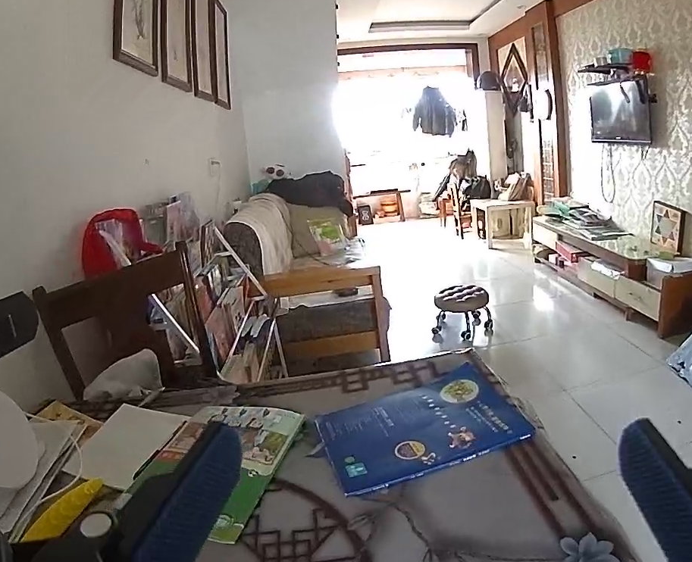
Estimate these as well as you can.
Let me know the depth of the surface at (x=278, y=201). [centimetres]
323.1 cm
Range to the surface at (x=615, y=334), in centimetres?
232.6 cm
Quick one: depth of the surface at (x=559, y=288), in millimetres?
3152 mm
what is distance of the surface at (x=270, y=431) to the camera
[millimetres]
628 mm
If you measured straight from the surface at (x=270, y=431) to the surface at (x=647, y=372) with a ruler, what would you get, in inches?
78.5 in
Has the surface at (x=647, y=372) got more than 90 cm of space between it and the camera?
yes
